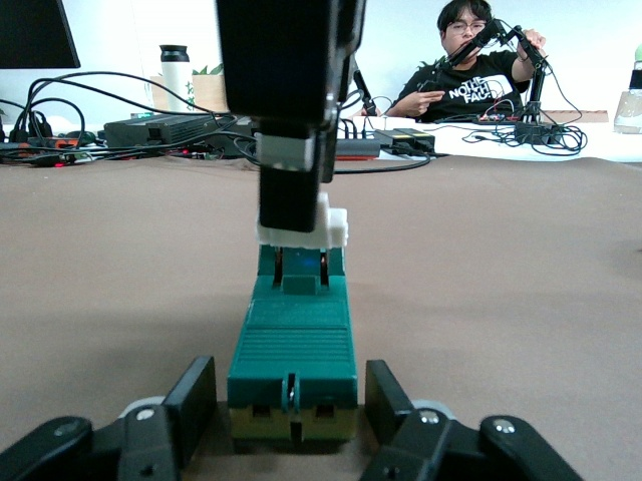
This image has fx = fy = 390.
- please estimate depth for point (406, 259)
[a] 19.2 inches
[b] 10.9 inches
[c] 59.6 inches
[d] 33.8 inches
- b
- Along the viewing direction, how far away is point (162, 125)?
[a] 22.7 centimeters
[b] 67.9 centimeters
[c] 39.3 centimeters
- b
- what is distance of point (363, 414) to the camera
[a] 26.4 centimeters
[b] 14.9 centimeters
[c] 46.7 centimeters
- b
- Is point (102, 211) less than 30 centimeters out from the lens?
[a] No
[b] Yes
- a
